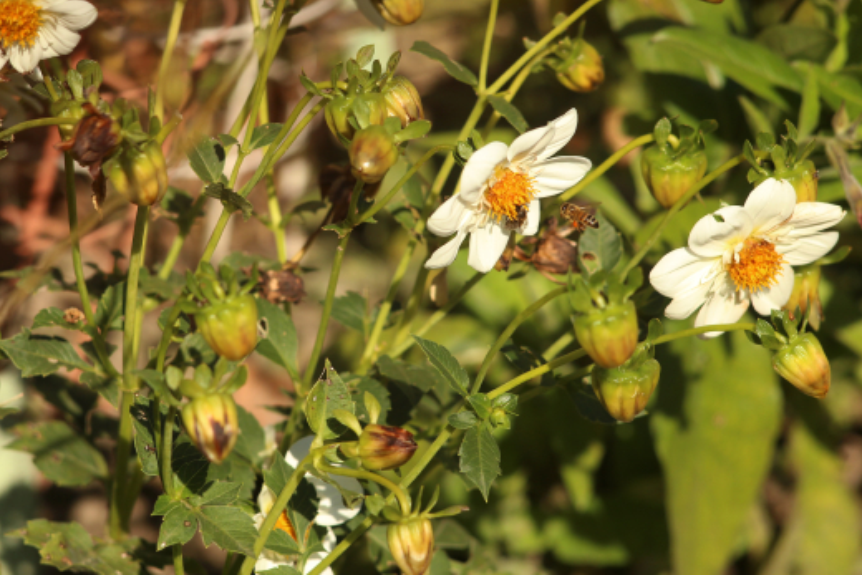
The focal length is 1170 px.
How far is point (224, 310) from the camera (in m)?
0.319
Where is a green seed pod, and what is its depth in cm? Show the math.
Location: (672, 173)
Edges: (644, 178), (707, 166)
Apparent span = √((707 − 644)² + (178 − 166)²) = 64 px
Physical span ≈ 2.1 cm
Distance from the camera = focal length × physical span / apparent span = 1170 × 2.1 / 64 = 38.4 cm
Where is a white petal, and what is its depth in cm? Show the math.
Location: (680, 272)
Edges: (650, 282), (718, 260)
Apparent span = √((718 − 650)² + (282 − 260)²) = 71 px
Physical span ≈ 2.2 cm
Distance from the camera = focal length × physical span / apparent span = 1170 × 2.2 / 71 = 36.3 cm
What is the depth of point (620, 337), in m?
0.327
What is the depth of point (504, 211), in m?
0.374
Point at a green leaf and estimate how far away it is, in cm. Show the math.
Location: (60, 453)
Edges: (14, 428), (105, 476)
Apparent span = √((105 − 14)² + (476 − 428)²) = 103 px
Physical span ≈ 3.9 cm
Distance from the camera = focal length × physical span / apparent span = 1170 × 3.9 / 103 = 44.3 cm
